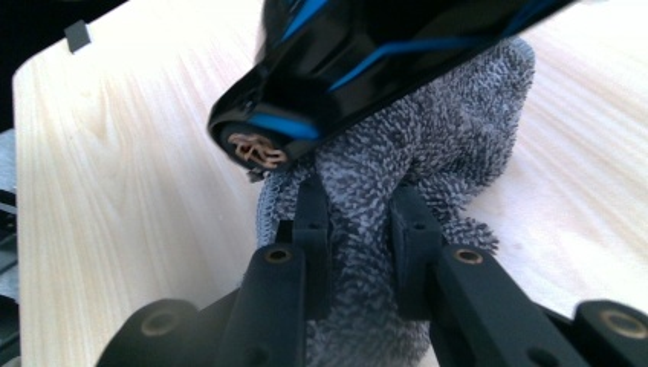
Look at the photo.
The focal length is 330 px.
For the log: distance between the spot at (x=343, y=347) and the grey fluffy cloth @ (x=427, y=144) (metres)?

approximately 0.061 meters

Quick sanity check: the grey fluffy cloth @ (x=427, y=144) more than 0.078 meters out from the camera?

yes

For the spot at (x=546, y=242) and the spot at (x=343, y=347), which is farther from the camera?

the spot at (x=546, y=242)

